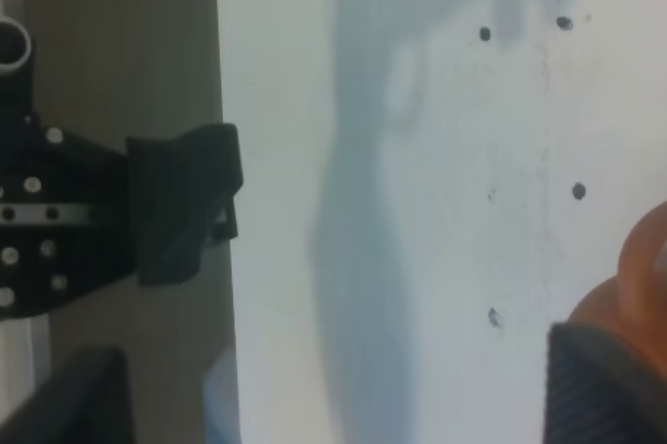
The lateral shift required before the jaws line up with the handle at pixel [645, 241] is 106 mm to the right.
Along the gripper's pointing direction, the handle at pixel [645, 241] lies ahead of the fingertips by 149 mm.
